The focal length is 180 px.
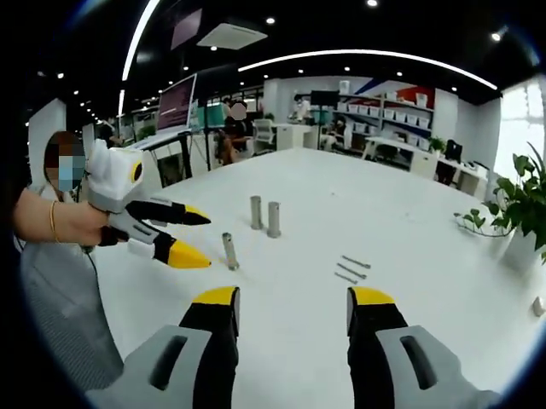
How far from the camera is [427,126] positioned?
3.419 meters

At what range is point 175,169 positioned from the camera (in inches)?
81.35

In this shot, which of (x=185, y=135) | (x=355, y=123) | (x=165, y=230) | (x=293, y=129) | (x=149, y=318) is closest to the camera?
(x=149, y=318)

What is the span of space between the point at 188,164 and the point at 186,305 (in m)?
0.826

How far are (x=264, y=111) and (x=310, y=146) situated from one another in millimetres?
2866

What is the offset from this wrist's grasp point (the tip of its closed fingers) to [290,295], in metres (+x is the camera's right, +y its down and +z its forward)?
(0.004, 0.055, 0.096)

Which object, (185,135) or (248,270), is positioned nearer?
(248,270)

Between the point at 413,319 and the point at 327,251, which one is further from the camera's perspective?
the point at 327,251

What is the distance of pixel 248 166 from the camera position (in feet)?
2.415

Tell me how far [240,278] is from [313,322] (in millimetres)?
121

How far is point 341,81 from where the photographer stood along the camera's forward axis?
4337 millimetres

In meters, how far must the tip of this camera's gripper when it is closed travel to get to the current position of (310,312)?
0.103

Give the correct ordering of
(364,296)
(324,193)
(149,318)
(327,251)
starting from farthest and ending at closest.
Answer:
(324,193) → (327,251) → (149,318) → (364,296)

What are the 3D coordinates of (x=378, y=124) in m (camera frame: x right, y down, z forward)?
(2.701, -2.402, 4.319)

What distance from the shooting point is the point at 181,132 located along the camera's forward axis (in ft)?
1.823

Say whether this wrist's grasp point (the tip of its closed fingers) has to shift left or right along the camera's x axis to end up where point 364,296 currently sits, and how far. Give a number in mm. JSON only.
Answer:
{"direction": "right", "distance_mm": 40}

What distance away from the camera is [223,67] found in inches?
55.19

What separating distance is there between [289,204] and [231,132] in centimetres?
222.6

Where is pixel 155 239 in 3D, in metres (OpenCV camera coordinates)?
(-0.127, 0.031, 0.143)

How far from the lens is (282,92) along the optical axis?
5454 millimetres

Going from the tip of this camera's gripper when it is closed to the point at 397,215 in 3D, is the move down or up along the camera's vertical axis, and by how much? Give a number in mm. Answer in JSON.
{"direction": "up", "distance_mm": 43}

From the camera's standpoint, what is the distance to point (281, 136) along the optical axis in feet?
11.504

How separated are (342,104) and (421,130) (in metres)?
2.522

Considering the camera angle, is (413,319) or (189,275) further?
(189,275)

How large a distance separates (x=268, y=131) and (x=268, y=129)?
5.9cm

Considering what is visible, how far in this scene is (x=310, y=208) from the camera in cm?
43.3

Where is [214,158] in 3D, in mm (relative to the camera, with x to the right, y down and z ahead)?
(-947, -676, 2253)
